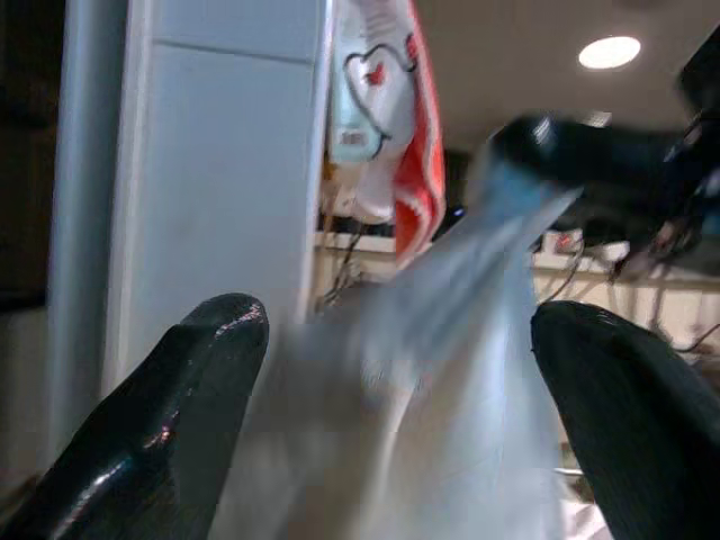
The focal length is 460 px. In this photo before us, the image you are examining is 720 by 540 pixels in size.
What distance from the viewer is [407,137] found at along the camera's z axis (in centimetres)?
47.5

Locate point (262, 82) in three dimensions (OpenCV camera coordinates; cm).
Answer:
(-8.4, -16.0, 38.5)

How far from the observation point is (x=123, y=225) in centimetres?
36.5

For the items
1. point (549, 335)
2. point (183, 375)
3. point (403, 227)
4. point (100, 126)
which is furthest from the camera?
point (403, 227)

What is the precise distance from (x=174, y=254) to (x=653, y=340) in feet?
1.21

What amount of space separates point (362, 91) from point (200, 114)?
14.9 centimetres

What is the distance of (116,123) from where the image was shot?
36.4cm

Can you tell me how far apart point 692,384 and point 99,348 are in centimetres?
40.5

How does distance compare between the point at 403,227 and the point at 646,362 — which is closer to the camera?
the point at 646,362

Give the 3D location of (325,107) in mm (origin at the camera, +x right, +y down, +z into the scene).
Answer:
(-32, -146, 405)

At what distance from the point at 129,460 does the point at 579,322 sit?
0.08m

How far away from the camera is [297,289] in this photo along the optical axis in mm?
403

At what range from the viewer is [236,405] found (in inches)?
3.25

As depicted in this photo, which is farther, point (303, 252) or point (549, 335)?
point (303, 252)

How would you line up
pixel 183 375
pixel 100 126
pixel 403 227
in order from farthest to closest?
1. pixel 403 227
2. pixel 100 126
3. pixel 183 375

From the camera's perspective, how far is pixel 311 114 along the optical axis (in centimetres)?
39.5

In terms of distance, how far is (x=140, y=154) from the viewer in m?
0.37

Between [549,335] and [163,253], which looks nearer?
[549,335]

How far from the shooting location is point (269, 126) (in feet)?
1.28

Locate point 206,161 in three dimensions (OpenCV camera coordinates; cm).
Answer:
(-13.0, -9.2, 38.2)

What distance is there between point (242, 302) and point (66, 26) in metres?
0.37

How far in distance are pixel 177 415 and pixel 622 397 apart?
0.220 ft

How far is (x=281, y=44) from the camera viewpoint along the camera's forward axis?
1.247ft
